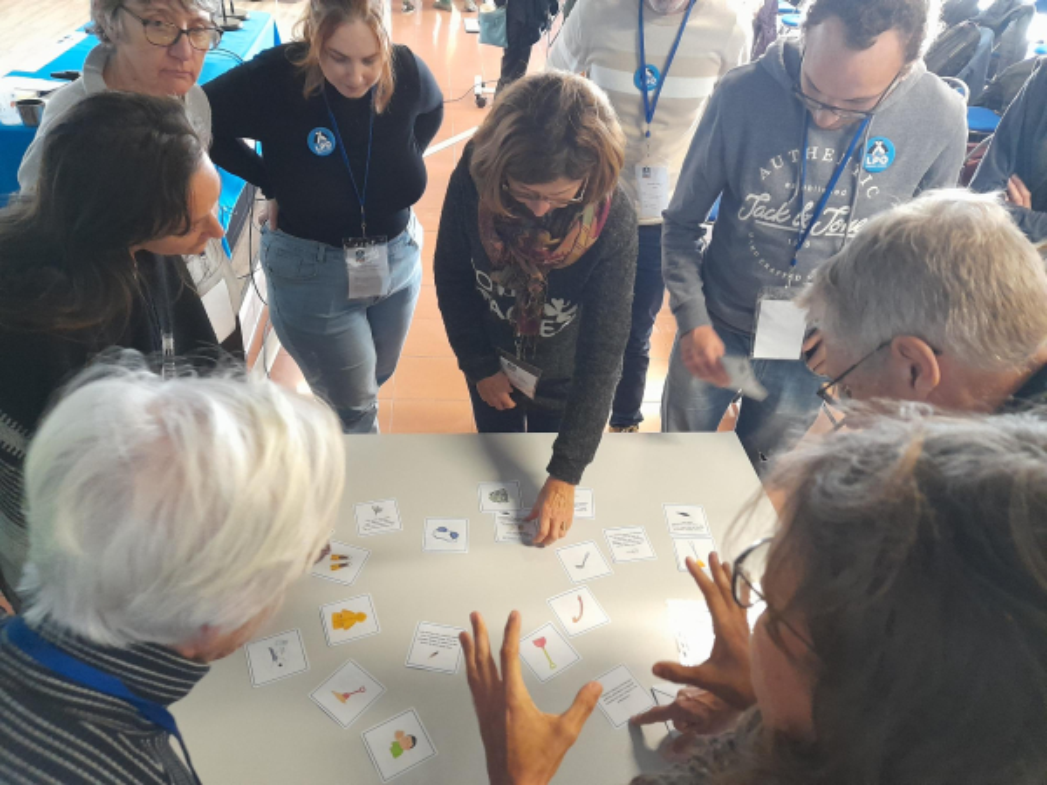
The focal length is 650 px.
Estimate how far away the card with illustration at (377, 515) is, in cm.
149.6
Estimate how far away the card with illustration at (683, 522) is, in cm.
154.0
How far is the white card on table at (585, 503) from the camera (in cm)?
156.2
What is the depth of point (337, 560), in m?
1.391
